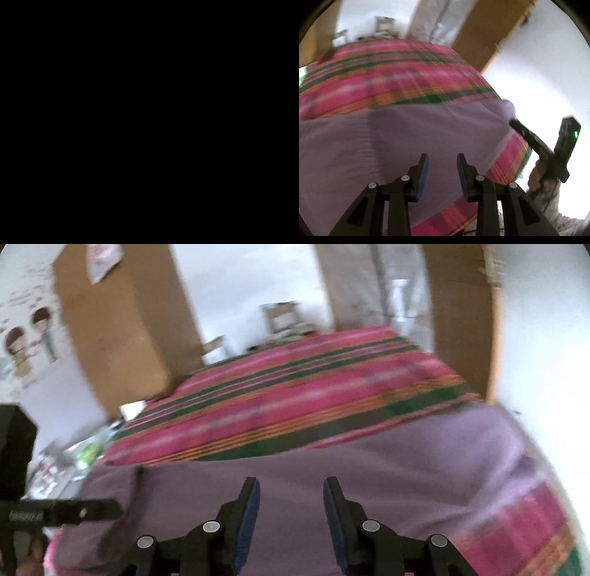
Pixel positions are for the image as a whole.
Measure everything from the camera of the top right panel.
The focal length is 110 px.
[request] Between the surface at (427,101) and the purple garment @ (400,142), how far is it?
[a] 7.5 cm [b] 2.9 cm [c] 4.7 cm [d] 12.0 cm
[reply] [d]
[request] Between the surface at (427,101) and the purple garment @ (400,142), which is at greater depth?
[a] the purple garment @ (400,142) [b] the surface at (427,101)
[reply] [b]
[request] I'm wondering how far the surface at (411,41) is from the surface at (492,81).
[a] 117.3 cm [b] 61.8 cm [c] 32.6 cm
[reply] [a]
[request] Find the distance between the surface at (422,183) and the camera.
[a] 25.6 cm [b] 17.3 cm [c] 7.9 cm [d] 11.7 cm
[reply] [c]
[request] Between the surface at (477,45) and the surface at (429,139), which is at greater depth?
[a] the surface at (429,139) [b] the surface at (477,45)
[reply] [b]
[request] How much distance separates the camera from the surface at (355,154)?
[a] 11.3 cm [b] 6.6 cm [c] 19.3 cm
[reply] [a]
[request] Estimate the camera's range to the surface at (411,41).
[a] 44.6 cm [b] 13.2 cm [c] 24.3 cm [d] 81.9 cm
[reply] [a]
